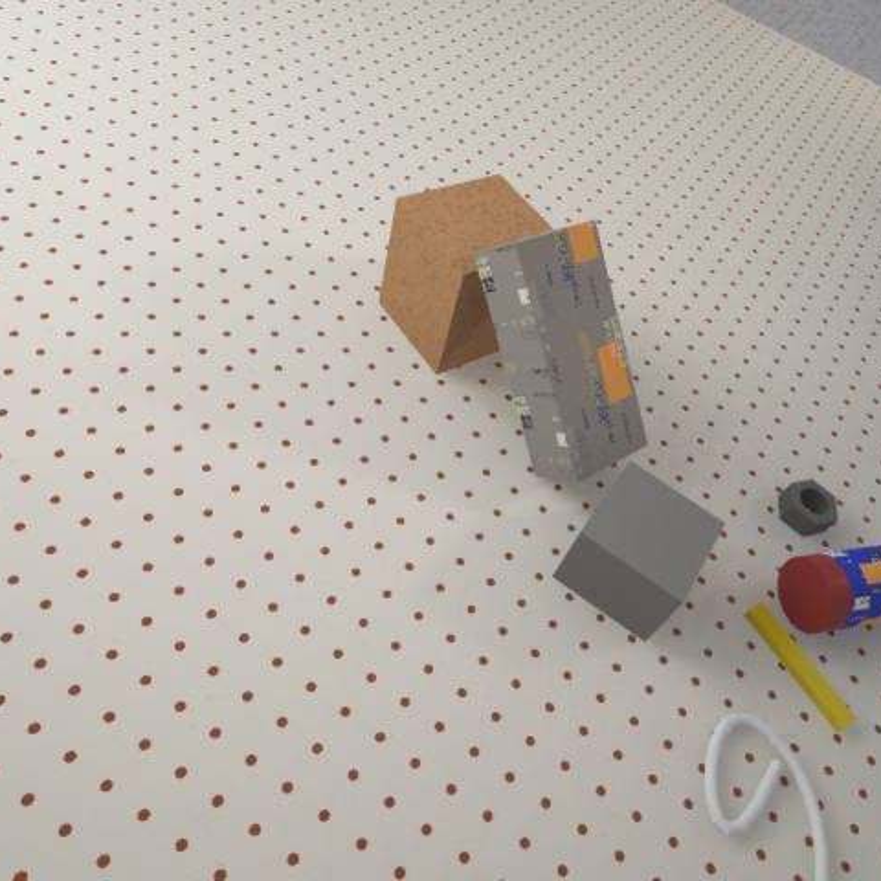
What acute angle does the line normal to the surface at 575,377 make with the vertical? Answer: 43°
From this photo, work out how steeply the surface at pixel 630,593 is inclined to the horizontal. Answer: 90°
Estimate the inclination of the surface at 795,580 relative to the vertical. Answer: 0°
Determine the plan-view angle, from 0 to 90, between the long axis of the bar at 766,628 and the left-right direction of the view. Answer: 59°
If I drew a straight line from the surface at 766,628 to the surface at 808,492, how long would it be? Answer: 11.2 centimeters
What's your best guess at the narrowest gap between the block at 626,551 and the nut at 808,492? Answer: 8.5 centimeters
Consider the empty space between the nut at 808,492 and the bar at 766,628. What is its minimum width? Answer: 7.0 centimeters
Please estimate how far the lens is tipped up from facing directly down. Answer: 38°
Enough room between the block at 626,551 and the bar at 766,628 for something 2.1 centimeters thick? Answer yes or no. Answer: Yes
